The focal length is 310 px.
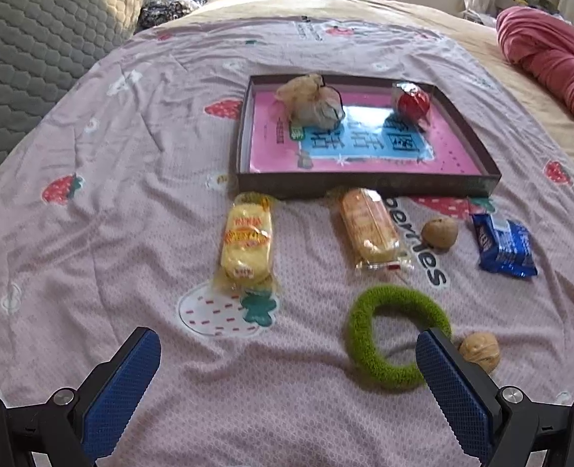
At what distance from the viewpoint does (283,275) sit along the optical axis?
9.75 inches

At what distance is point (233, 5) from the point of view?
39.18 inches

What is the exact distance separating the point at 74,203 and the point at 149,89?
0.28 meters

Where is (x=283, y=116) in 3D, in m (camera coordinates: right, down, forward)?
(-0.006, -0.159, 0.398)

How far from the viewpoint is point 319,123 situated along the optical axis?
0.37 meters

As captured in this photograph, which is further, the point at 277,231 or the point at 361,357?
the point at 277,231

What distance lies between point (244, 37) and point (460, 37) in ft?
2.62

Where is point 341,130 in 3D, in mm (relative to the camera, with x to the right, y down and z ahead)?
(70, -133, 378)

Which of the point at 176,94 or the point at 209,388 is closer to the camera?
the point at 209,388

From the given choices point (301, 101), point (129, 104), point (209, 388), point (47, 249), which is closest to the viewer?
point (209, 388)

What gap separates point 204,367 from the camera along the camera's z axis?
19.5 cm

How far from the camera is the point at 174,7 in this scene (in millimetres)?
889

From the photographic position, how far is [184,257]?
0.26 m

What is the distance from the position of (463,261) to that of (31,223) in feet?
1.53

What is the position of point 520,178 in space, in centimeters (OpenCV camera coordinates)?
(32.2, -7.8, 32.9)

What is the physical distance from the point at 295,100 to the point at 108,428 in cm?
38.0

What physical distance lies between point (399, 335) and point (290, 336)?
3.14 inches

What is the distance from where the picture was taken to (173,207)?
11.51 inches

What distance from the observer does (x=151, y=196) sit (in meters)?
0.30

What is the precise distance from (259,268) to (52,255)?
22.2cm

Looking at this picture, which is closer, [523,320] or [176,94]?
[523,320]

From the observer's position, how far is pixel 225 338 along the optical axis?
211mm

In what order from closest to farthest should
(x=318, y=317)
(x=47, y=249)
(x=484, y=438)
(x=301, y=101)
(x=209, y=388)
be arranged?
1. (x=484, y=438)
2. (x=209, y=388)
3. (x=318, y=317)
4. (x=47, y=249)
5. (x=301, y=101)
